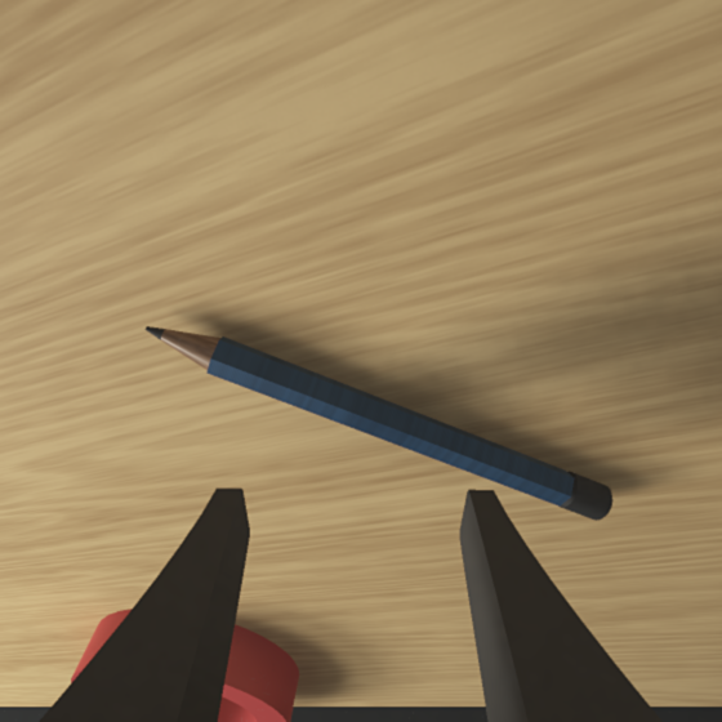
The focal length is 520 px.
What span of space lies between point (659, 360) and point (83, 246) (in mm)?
134

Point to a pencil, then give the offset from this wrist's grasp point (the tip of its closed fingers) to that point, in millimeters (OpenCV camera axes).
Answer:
[388,422], offset (8, -19, 12)

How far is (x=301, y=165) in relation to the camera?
0.101m

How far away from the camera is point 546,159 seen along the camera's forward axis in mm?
95

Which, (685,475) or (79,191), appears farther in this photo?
(685,475)

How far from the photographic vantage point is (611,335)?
11.7 centimetres

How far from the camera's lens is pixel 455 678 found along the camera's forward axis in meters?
0.249

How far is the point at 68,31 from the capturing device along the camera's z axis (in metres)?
0.091

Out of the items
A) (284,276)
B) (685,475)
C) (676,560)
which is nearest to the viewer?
(284,276)

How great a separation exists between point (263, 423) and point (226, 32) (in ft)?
0.314

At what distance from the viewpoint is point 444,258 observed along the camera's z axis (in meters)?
0.110

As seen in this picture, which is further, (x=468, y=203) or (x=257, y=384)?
(x=257, y=384)

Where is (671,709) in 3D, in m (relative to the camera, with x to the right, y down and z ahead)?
(0.208, 0.234, 0.350)

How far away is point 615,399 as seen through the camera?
12.8 centimetres

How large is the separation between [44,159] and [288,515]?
4.89 inches

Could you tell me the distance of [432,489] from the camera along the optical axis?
159mm

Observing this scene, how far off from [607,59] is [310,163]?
0.053 meters

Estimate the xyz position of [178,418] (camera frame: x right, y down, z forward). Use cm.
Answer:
(-5.3, 1.7, 15.3)
